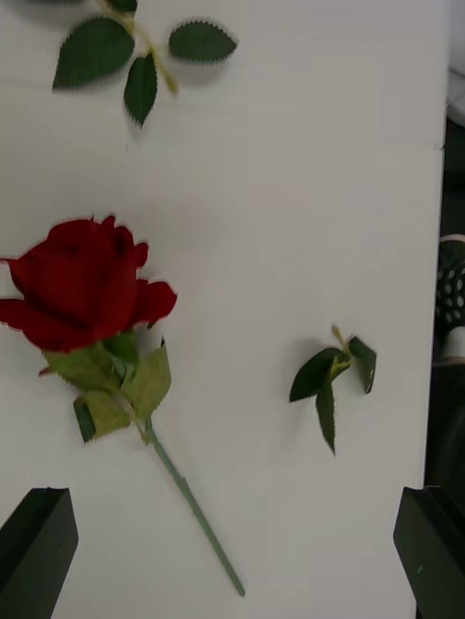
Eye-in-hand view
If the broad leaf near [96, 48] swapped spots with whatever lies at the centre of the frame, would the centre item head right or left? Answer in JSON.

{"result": "left"}

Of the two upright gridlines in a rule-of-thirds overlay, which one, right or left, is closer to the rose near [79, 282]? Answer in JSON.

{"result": "left"}

